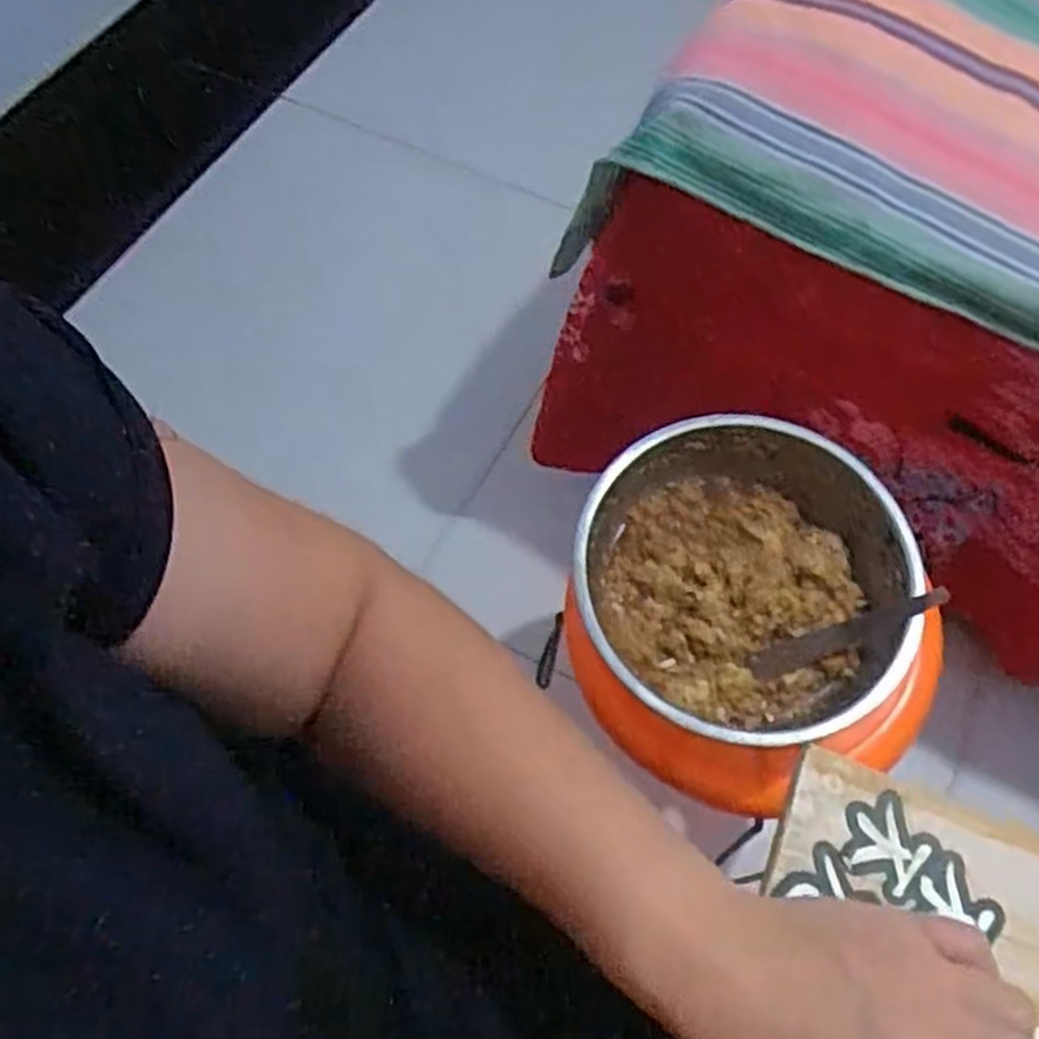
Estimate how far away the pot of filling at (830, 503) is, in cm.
61.5
